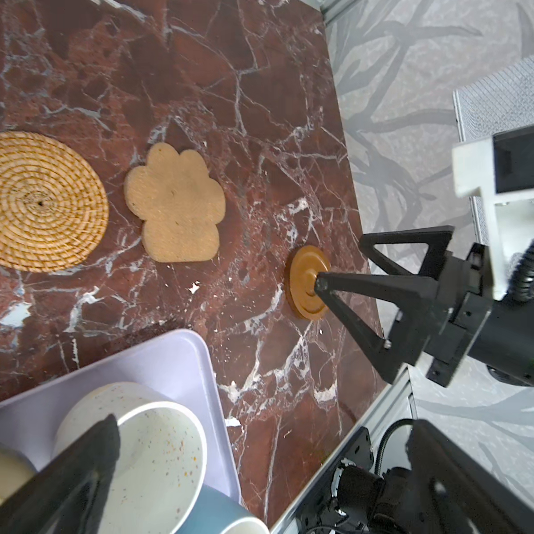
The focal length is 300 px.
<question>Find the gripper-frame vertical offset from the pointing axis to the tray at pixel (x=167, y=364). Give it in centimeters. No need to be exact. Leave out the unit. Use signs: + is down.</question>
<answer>14</answer>
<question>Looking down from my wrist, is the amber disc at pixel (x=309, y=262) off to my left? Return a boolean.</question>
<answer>False</answer>
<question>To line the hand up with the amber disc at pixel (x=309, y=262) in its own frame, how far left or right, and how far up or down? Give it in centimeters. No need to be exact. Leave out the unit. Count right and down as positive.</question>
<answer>(8, 12)</answer>
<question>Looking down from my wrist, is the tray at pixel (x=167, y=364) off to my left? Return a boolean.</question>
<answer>True</answer>
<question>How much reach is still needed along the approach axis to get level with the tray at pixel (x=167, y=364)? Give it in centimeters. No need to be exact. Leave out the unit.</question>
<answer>17</answer>
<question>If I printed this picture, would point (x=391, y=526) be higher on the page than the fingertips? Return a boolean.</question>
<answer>False</answer>
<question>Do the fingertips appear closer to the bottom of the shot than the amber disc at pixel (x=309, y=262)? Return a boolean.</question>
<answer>True</answer>
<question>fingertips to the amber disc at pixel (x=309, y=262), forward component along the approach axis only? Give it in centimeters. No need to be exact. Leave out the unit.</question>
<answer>36</answer>
